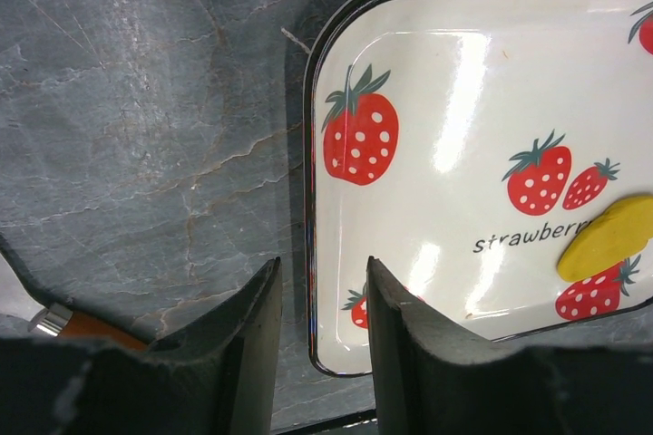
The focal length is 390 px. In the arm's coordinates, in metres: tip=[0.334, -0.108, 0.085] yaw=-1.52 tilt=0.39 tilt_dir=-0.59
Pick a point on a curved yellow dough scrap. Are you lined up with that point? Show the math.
Curved yellow dough scrap: pixel (616, 236)
Spot straight below the gripper: (291, 180)
Gap right in the picture ≈ 0.249 m
Gap up in the picture ≈ -0.075 m
Picture right, in the arm's axes = (cos(yaw), sin(yaw)) = (cos(-1.52), sin(-1.52)) = (0.051, -0.999)
Picture up, in the arm's axes = (-sin(yaw), cos(yaw)) = (0.999, 0.051)
Move = gap right × picture right + gap up × picture up = 0.249 × (0.051, -0.999) + (-0.075) × (0.999, 0.051) = (-0.062, -0.253) m
New position = tip + move = (0.334, -0.108) + (-0.062, -0.253) = (0.272, -0.361) m
Distance to move = √((-0.062)² + (-0.253)²) = 0.260 m
Lined up (within 0.02 m)? 0.260 ≥ 0.02, so no
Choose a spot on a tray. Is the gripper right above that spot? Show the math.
Tray: pixel (477, 82)
Spot straight below the gripper: (291, 180)
Gap right in the picture ≈ 0.099 m
Gap up in the picture ≈ 0.047 m
Picture right, in the arm's axes = (cos(yaw), sin(yaw)) = (cos(-1.52), sin(-1.52)) = (0.051, -0.999)
Picture up, in the arm's axes = (-sin(yaw), cos(yaw)) = (0.999, 0.051)
Move = gap right × picture right + gap up × picture up = 0.099 × (0.051, -0.999) + 0.047 × (0.999, 0.051) = (0.052, -0.097) m
New position = tip + move = (0.334, -0.108) + (0.052, -0.097) = (0.386, -0.205) m
Distance to move = √(0.052² + (-0.097)²) = 0.110 m
Lined up (within 0.02 m)? 0.110 ≥ 0.02, so no
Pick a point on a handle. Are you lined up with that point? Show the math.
Handle: pixel (63, 322)
Spot straight below the gripper: (291, 180)
Gap right in the picture ≈ -0.128 m
Gap up in the picture ≈ -0.063 m
Picture right, in the arm's axes = (cos(yaw), sin(yaw)) = (cos(-1.52), sin(-1.52)) = (0.051, -0.999)
Picture up, in the arm's axes = (-sin(yaw), cos(yaw)) = (0.999, 0.051)
Move = gap right × picture right + gap up × picture up = -0.128 × (0.051, -0.999) + (-0.063) × (0.999, 0.051) = (-0.069, 0.125) m
New position = tip + move = (0.334, -0.108) + (-0.069, 0.125) = (0.265, 0.017) m
Distance to move = √((-0.069)² + 0.125²) = 0.143 m
Lined up (within 0.02 m)? 0.143 ≥ 0.02, so no
